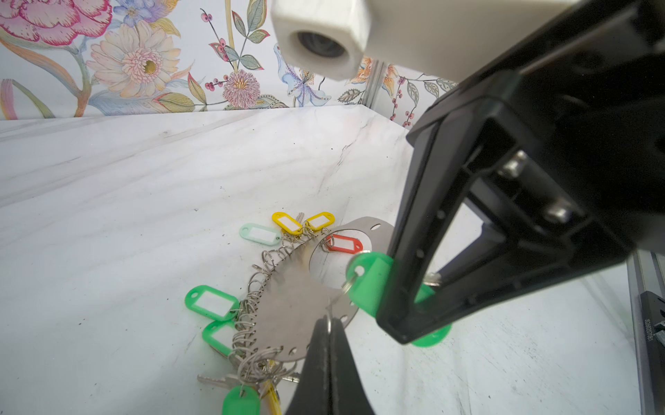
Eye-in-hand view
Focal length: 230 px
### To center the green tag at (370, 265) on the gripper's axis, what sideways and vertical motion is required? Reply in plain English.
Aligning the claw with the green tag at (370, 265) in the end effector's frame takes 1.7 centimeters right and 2.6 centimeters up.

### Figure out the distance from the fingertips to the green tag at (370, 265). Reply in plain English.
Measured from the fingertips, the green tag at (370, 265) is 3.2 centimeters away.

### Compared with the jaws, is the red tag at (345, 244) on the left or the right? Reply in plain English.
The red tag at (345, 244) lies to the gripper's right.

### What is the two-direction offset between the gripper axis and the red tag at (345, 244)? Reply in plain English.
To line the gripper up with the red tag at (345, 244) in its own frame, it should move 2.3 centimeters right and 8.5 centimeters down.

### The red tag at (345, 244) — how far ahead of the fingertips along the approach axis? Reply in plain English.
To be level with the red tag at (345, 244), the gripper must still advance 17.4 centimeters.

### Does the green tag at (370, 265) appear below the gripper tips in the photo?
No.

